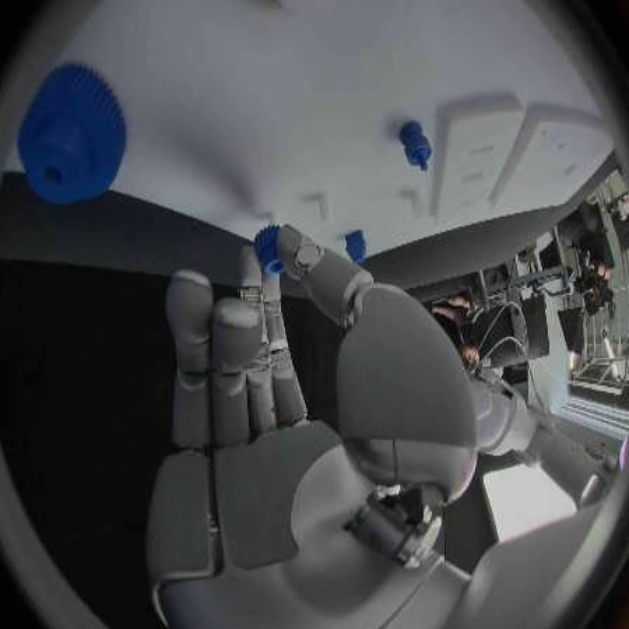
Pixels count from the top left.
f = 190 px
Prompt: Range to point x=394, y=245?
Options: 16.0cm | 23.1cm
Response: 23.1cm

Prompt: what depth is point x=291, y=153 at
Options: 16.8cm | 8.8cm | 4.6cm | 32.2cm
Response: 8.8cm

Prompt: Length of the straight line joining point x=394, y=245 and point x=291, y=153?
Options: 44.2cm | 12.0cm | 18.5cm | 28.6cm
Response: 18.5cm

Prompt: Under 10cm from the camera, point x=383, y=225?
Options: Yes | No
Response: No

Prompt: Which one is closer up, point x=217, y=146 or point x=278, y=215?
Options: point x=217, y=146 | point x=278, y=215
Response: point x=217, y=146

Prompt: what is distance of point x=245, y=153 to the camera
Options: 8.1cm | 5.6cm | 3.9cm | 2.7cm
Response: 8.1cm

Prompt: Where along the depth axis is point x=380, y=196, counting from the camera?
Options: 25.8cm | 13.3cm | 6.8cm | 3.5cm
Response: 13.3cm

